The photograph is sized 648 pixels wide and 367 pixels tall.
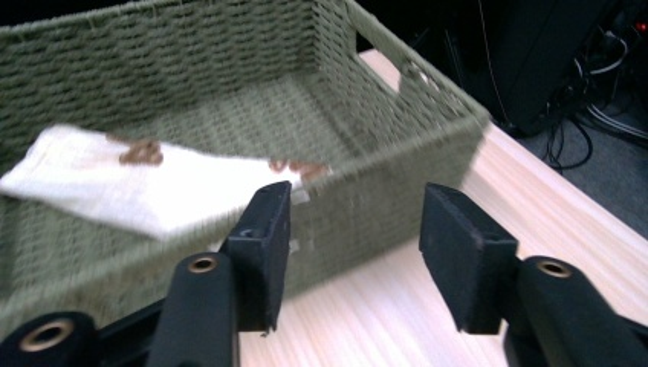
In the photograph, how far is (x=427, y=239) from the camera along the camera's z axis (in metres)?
0.096

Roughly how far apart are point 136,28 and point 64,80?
0.267 ft

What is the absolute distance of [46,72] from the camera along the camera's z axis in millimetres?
293

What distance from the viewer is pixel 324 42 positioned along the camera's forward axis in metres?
0.369

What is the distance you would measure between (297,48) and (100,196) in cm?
26.0

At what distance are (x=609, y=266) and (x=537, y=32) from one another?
107.4cm

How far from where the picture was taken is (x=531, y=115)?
1.225 meters

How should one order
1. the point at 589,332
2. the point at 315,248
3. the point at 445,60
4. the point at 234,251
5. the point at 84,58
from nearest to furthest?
the point at 589,332 < the point at 234,251 < the point at 315,248 < the point at 84,58 < the point at 445,60

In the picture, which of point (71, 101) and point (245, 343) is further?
point (71, 101)

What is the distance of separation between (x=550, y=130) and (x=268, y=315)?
169.5cm

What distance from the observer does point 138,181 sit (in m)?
0.286

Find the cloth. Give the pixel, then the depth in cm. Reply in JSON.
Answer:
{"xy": [115, 184], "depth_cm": 28.5}

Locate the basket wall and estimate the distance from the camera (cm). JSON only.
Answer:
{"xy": [396, 164], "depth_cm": 18.6}

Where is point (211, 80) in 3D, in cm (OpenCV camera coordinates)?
(-12.6, -11.6, 37.3)

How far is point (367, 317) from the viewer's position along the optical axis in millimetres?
242

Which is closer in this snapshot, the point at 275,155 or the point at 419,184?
the point at 419,184

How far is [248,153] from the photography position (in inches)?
13.23

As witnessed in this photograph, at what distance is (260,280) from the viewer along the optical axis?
7.2 cm

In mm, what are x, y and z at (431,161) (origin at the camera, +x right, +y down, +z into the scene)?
(66, -13, 201)
